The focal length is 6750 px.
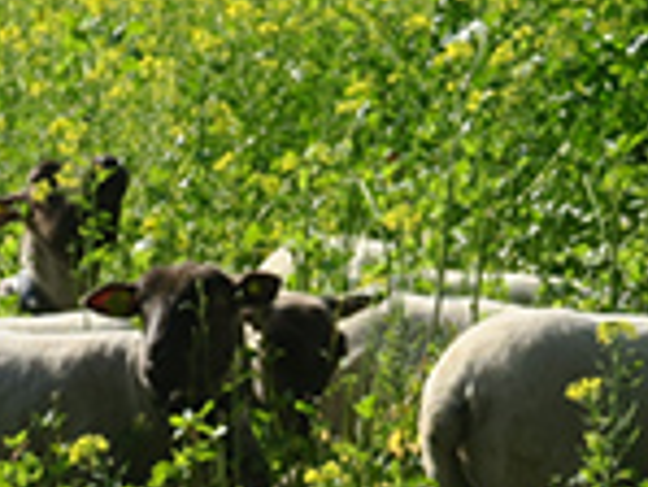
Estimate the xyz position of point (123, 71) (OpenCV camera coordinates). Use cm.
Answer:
(-60, -52, 2040)

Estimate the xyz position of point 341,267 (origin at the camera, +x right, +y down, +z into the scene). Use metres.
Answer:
(0.04, 0.06, 15.98)

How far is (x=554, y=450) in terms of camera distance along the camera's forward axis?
13652 millimetres

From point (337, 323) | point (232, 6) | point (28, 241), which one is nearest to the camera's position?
point (337, 323)

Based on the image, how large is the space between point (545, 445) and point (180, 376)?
2.53ft

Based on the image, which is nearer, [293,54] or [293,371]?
[293,371]

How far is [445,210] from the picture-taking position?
560 inches

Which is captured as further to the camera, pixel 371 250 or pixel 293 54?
pixel 293 54

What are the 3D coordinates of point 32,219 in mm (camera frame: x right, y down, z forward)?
(-716, -59, 16584)

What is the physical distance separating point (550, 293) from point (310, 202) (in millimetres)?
1030

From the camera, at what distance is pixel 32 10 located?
24745 mm

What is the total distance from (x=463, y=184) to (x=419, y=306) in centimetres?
87

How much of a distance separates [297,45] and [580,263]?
3.97 metres

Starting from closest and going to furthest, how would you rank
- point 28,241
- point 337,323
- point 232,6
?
point 337,323, point 28,241, point 232,6

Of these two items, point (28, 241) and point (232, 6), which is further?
point (232, 6)

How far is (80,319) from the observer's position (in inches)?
599

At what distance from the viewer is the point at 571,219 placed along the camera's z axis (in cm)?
1876

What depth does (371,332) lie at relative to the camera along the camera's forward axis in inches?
574

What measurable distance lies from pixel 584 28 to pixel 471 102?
3.14m

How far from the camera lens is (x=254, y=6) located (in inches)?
903

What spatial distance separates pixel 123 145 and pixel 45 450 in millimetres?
4723

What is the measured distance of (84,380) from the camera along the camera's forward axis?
14.1m

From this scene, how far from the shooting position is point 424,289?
51.5 ft
